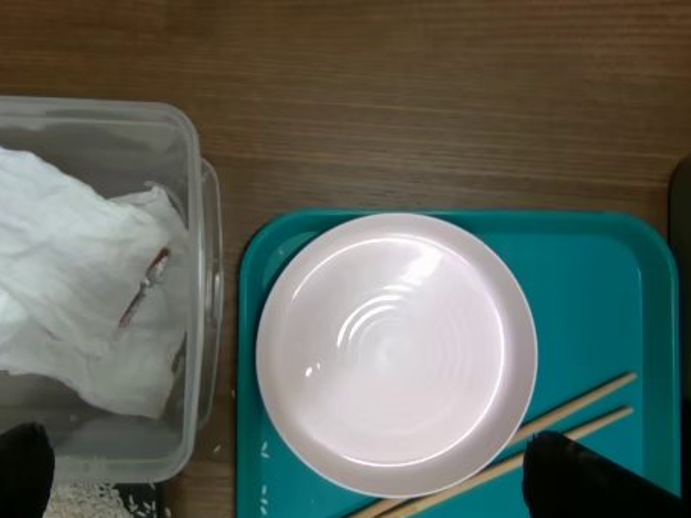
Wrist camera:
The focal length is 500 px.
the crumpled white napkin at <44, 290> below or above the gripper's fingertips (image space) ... Above
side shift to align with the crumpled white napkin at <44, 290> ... Left 14.5 centimetres
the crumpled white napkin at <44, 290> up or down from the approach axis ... Down
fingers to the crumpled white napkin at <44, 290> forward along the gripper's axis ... 18.6 centimetres
